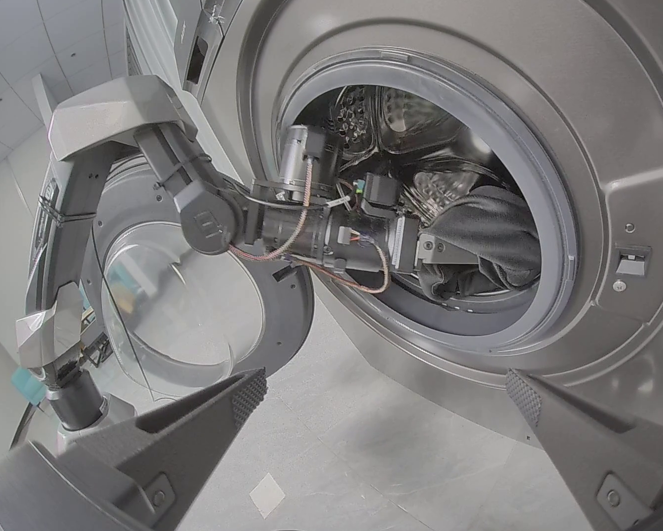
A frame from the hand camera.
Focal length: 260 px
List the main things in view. Robot arm, front-loading machine, round door, dark cloth, gripper jaws, pale floor
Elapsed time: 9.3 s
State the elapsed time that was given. 9.3 s
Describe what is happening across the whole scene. A grey robot arm reaches into the open drum of a front-loading machine and its gripper is at a piece of dark fabric. The machine's round door hangs open on the left, above a pale floor. The jaws of another gripper frame the bottom of the view.
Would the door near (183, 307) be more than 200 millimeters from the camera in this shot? yes
